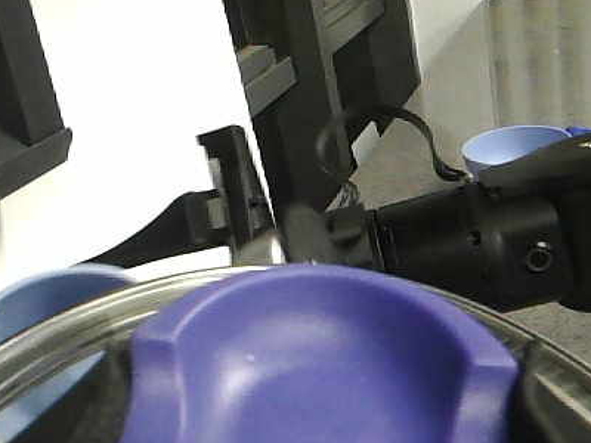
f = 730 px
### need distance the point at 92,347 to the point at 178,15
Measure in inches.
26.5

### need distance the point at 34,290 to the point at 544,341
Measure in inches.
8.7

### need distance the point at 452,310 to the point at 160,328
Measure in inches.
1.6

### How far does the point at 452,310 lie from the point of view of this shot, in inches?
4.2

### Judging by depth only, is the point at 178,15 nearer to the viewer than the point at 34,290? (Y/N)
N

